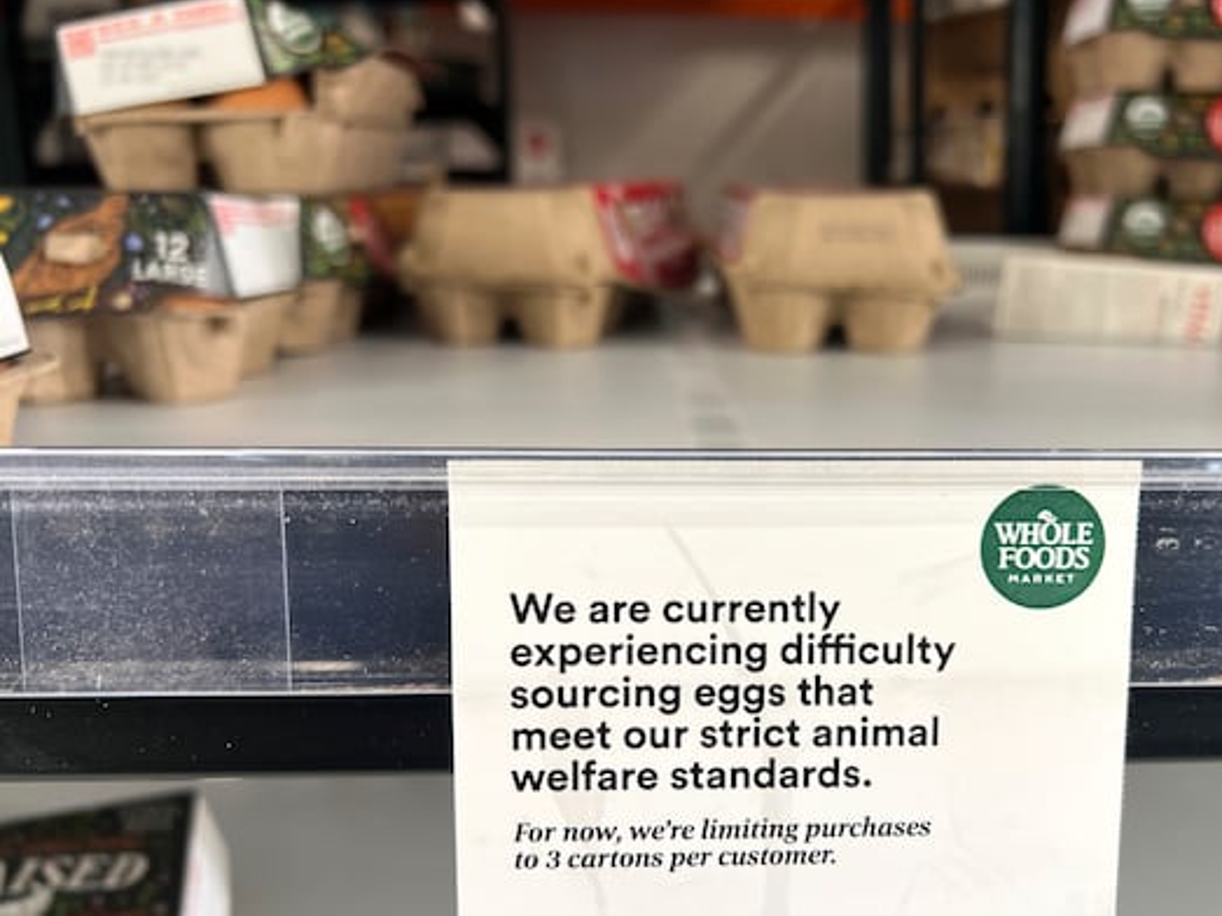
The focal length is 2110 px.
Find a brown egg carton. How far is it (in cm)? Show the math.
Pixel: (265, 139)
Opposite edges: (94, 160), (410, 120)
Apparent size = sqrt((410 - 94)^2 + (160 - 120)^2) = 319 px
Physical size: about 14.7 cm
Depth = focal length * physical size / apparent size = 2110 * 14.7 / 319 = 97.2 cm
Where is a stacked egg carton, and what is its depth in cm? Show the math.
Pixel: (545, 258)
Opposite edges: (400, 276), (695, 239)
Apparent size = sqrt((695 - 400)^2 + (276 - 239)^2) = 297 px
Physical size: about 13.4 cm
Depth = focal length * physical size / apparent size = 2110 * 13.4 / 297 = 95.2 cm
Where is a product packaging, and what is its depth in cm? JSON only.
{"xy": [1111, 300], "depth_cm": 97.3}
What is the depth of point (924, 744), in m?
0.639
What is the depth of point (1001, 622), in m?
0.634
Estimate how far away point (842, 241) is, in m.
0.927
